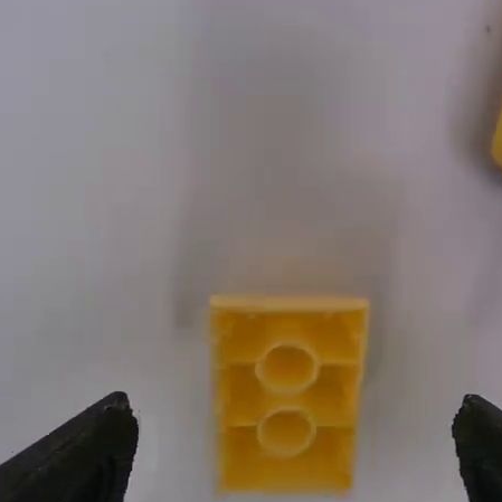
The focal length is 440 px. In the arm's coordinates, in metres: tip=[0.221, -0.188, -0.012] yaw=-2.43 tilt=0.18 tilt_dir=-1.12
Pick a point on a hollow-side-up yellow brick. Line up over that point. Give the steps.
Hollow-side-up yellow brick: at (290, 422)
Spot straight below the gripper: (293, 418)
Error right in the image: about -0.001 m
Error up in the image: about -0.002 m
Image right, in the arm's axes = (cos(yaw), sin(yaw)) = (cos(-2.43), sin(-2.43)) = (-0.757, -0.653)
Image up, in the arm's axes = (-sin(yaw), cos(yaw)) = (0.653, -0.757)
Move = error right * image right + error up * image up = -0.001 * (-0.757, -0.653) + (-0.002) * (0.653, -0.757) = (-0.001, 0.002) m
Goal = tip + move = (0.221, -0.188) + (-0.001, 0.002) = (0.220, -0.186) m
Length of the move = sqrt((-0.001)^2 + 0.002^2) = 0.002 m
Lined up already (within 0.02 m)? 0.002 < 0.02, so yes
